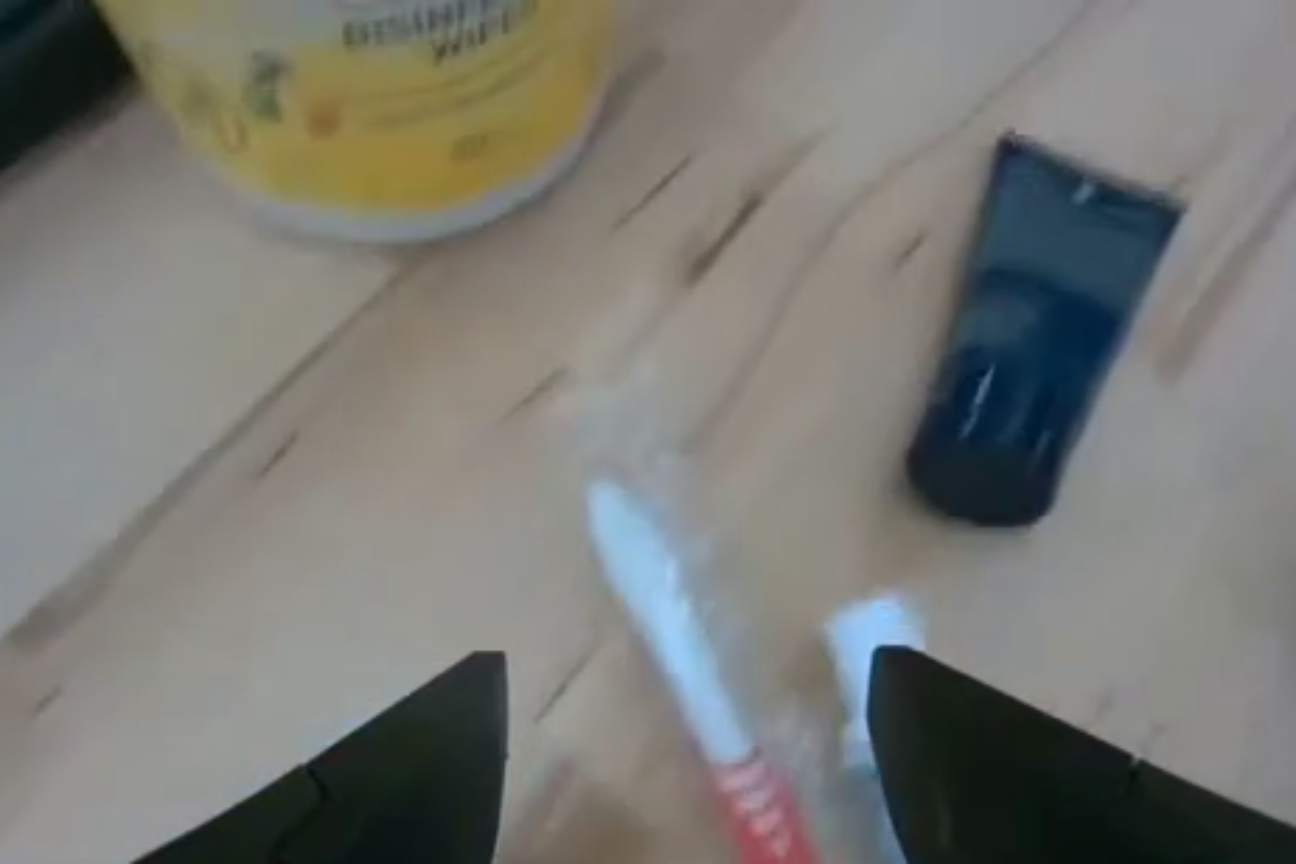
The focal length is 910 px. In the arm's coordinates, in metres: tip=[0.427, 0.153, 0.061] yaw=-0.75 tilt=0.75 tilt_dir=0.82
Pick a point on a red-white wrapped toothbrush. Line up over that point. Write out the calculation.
Red-white wrapped toothbrush: at (680, 688)
Spot straight below the gripper: (673, 756)
Gap right in the picture ≈ 0.001 m
Gap up in the picture ≈ 0.013 m
Picture right, in the arm's axes = (cos(yaw), sin(yaw)) = (cos(-0.75), sin(-0.75)) = (0.732, -0.682)
Picture up, in the arm's axes = (-sin(yaw), cos(yaw)) = (0.682, 0.732)
Move = gap right * picture right + gap up * picture up = 0.001 * (0.732, -0.682) + 0.013 * (0.682, 0.732) = (0.010, 0.009) m
Goal = tip + move = (0.427, 0.153) + (0.010, 0.009) = (0.437, 0.162) m
Length of the move = sqrt(0.010^2 + 0.009^2) = 0.013 m
Already lined up (within 0.02 m)? 0.013 < 0.02, so yes
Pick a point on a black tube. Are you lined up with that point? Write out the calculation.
Black tube: at (1036, 408)
Spot straight below the gripper: (673, 756)
Gap right in the picture ≈ 0.069 m
Gap up in the picture ≈ 0.061 m
Picture right, in the arm's axes = (cos(yaw), sin(yaw)) = (cos(-0.75), sin(-0.75)) = (0.732, -0.682)
Picture up, in the arm's axes = (-sin(yaw), cos(yaw)) = (0.682, 0.732)
Move = gap right * picture right + gap up * picture up = 0.069 * (0.732, -0.682) + 0.061 * (0.682, 0.732) = (0.092, -0.002) m
Goal = tip + move = (0.427, 0.153) + (0.092, -0.002) = (0.519, 0.151) m
Length of the move = sqrt(0.092^2 + (-0.002)^2) = 0.092 m
Lined up (within 0.02 m)? 0.092 >= 0.02, so no
